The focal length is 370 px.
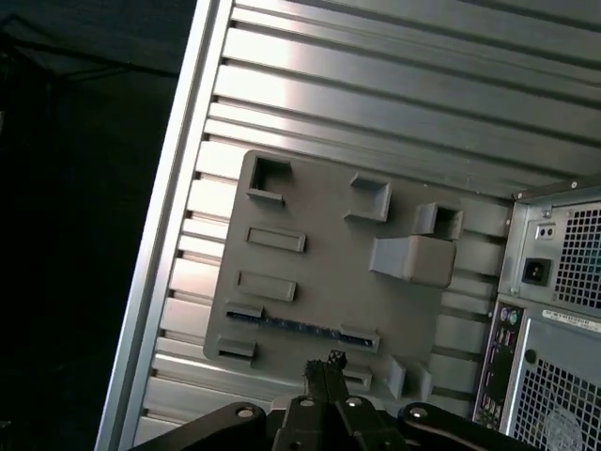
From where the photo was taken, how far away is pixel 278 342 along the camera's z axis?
35.9 cm

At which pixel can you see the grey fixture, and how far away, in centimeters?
(320, 272), 36.0 centimeters

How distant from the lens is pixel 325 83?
37.5 centimetres

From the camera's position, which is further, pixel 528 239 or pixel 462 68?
pixel 462 68

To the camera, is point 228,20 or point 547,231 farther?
point 228,20

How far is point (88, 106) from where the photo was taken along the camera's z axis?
116.7 cm

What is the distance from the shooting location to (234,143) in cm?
37.3

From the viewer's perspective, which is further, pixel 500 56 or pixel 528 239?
pixel 500 56

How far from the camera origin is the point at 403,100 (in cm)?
37.5

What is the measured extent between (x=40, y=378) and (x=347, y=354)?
121.0 cm

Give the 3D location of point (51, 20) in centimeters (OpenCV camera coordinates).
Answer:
(-80.1, -68.0, 119.0)

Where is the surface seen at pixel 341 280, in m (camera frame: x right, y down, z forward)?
(0.041, 0.048, 0.361)

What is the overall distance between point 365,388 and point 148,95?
1.138m

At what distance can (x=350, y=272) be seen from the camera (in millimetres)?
361

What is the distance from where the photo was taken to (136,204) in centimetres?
115.5

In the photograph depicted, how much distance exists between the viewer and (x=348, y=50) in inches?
14.83

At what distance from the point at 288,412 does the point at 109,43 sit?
1.393 metres

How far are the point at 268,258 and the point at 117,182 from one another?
97.7 cm
